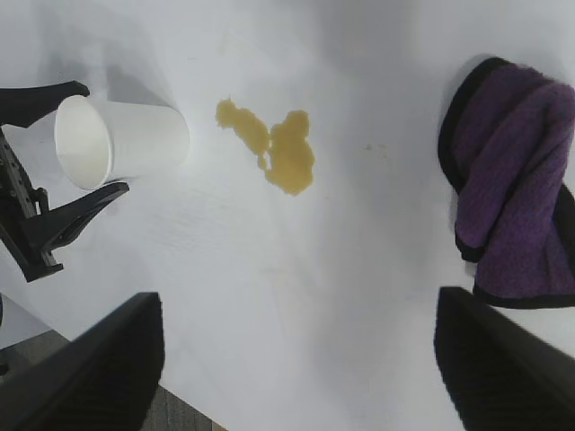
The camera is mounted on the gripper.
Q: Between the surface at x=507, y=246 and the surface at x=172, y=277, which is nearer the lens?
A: The surface at x=507, y=246.
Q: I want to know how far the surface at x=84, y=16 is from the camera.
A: 44.0 cm.
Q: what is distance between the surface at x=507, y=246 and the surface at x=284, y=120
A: 16.8 cm.
